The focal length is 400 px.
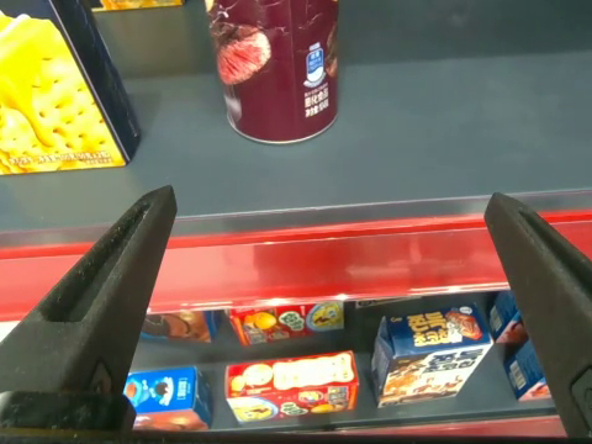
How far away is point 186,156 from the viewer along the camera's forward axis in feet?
0.757

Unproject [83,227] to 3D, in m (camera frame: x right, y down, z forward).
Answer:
(-0.106, 0.003, 0.201)

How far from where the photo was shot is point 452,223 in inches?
7.93

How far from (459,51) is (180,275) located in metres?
0.238

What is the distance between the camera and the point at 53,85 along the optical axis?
0.632 ft

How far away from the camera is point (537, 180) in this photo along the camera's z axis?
8.07 inches

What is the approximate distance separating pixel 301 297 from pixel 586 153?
6.76 inches

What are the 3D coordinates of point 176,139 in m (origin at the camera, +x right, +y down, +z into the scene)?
(-0.070, -0.048, 0.239)

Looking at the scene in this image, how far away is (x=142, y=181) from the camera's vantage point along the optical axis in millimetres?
220

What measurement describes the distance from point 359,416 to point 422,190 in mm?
395

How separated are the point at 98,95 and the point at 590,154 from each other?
257 millimetres

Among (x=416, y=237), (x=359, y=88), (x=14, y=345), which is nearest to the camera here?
(x=14, y=345)

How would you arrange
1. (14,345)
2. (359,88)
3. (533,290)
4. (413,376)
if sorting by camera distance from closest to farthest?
(14,345)
(533,290)
(359,88)
(413,376)

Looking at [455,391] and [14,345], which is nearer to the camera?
[14,345]

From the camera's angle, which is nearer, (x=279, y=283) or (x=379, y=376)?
(x=279, y=283)

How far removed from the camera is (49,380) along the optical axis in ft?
0.218

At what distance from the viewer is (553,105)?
240 mm

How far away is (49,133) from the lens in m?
0.209

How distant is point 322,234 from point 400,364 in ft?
0.917

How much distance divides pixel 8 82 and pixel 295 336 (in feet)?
1.517

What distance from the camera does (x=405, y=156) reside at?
220 millimetres

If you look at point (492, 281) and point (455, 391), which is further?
point (455, 391)

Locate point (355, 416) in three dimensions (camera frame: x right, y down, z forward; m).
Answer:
(0.075, 0.244, 0.501)
